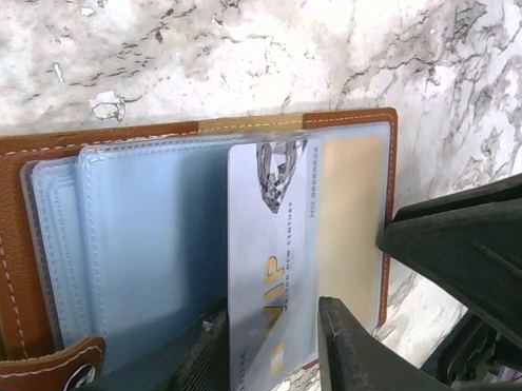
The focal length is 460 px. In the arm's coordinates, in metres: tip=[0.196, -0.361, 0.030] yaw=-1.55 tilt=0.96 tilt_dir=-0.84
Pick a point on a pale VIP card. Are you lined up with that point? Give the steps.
Pale VIP card: at (273, 165)
Where the gripper would land if it went straight down: (268, 303)
Error right in the picture ≈ 0.002 m
Error up in the picture ≈ 0.045 m
Picture right, in the arm's axes = (cos(yaw), sin(yaw)) = (cos(-1.55), sin(-1.55)) = (0.021, -1.000)
Picture up, in the arm's axes = (-sin(yaw), cos(yaw)) = (1.000, 0.021)
Move = error right × picture right + error up × picture up = 0.002 × (0.021, -1.000) + 0.045 × (1.000, 0.021) = (0.045, -0.001) m
Target = tip + move = (0.196, -0.361) + (0.045, -0.001) = (0.241, -0.362) m
Length of the move = √(0.045² + (-0.001)²) = 0.045 m
Lined up (within 0.02 m)? 0.045 ≥ 0.02, so no
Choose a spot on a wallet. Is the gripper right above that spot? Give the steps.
Wallet: at (97, 201)
Where the gripper would land if it went straight down: (268, 303)
Error right in the picture ≈ -0.050 m
Error up in the picture ≈ 0.041 m
Picture right, in the arm's axes = (cos(yaw), sin(yaw)) = (cos(-1.55), sin(-1.55)) = (0.021, -1.000)
Picture up, in the arm's axes = (-sin(yaw), cos(yaw)) = (1.000, 0.021)
Move = error right × picture right + error up × picture up = -0.050 × (0.021, -1.000) + 0.041 × (1.000, 0.021) = (0.040, 0.051) m
Target = tip + move = (0.196, -0.361) + (0.040, 0.051) = (0.236, -0.310) m
Length of the move = √(0.040² + 0.051²) = 0.065 m
Lined up (within 0.02 m)? 0.065 ≥ 0.02, so no
